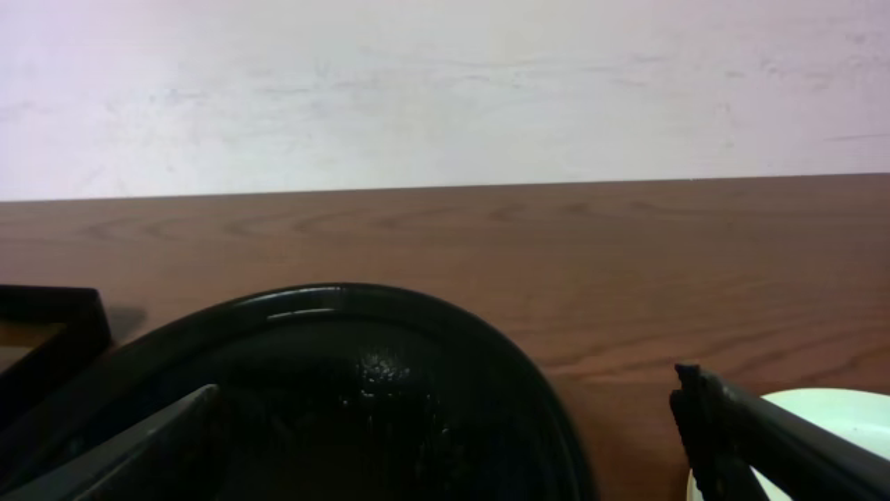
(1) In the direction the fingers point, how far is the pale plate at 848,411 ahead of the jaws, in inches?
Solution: approx. 4.8 inches
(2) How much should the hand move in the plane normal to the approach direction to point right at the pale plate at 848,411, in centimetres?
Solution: right 22.9 centimetres, down 11.7 centimetres
